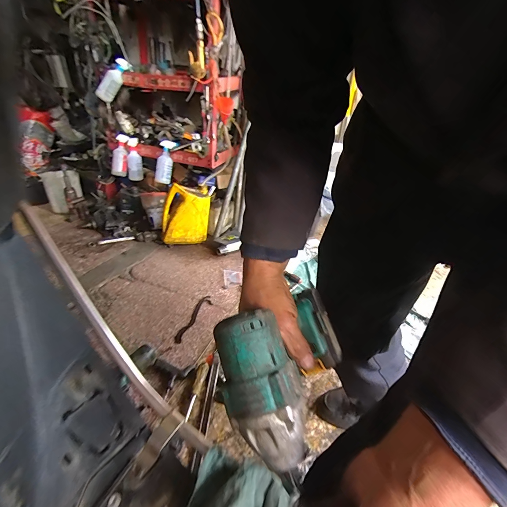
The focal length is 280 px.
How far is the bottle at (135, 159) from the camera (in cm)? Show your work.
Edges: (132, 137), (136, 181)
True span ~ 24.8 cm
Span in the image = sqrt((136 - 132)**2 + (181 - 137)**2) = 44 px
Depth = focal length * true span / span in the image = 280 * 24.8 / 44 = 157.8 cm
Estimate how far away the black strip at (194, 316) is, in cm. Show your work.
Edges: (210, 296), (173, 341)
True span ~ 20.7 cm
Span in the image = sqrt((210 - 173)**2 + (341 - 296)**2) = 58 px
Depth = focal length * true span / span in the image = 280 * 20.7 / 58 = 99.9 cm
